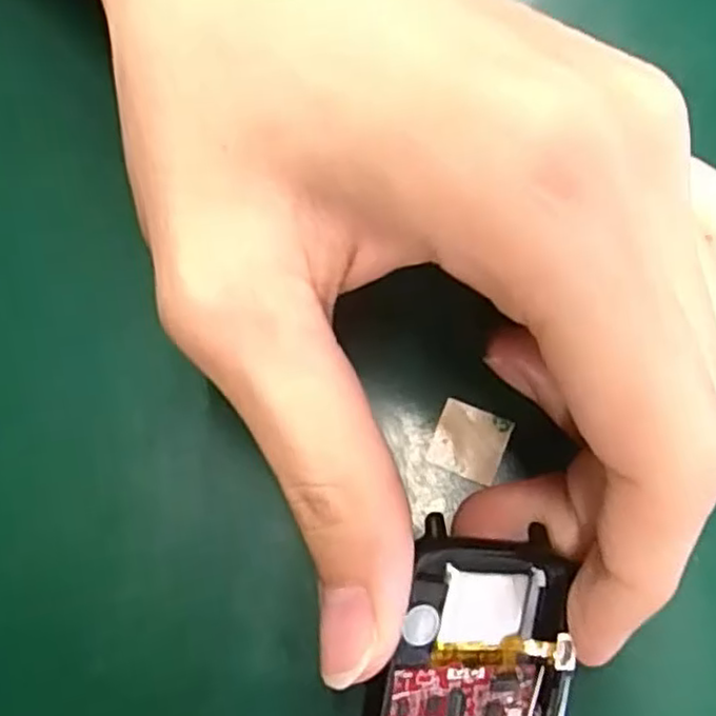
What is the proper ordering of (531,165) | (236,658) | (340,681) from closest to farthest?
(531,165), (340,681), (236,658)

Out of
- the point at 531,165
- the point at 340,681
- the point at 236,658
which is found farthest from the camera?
the point at 236,658

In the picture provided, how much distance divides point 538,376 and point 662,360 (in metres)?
0.05

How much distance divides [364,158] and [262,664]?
4.01 inches

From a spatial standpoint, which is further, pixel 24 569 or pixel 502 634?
pixel 24 569

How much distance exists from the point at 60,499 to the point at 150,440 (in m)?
0.02

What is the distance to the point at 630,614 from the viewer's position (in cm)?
11.5

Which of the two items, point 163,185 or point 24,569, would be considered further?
point 24,569

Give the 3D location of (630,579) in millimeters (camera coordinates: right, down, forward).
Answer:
(44, 35, 111)

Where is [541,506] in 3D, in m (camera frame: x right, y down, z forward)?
(0.035, 0.028, 0.134)

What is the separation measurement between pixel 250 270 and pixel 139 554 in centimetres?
7.3

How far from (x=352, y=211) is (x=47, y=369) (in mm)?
94

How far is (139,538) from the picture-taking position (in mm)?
152

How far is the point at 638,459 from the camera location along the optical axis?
0.326 ft

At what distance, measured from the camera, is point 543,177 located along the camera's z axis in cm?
8.9

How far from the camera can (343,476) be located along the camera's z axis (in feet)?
0.37

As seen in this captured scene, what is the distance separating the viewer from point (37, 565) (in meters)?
0.15

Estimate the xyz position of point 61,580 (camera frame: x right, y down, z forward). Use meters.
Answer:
(-0.061, 0.046, 0.150)

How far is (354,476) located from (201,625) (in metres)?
0.06

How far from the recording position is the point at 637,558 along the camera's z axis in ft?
0.35

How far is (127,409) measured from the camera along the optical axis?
0.525ft

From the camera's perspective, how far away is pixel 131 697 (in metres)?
0.14

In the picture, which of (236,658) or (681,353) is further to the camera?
(236,658)
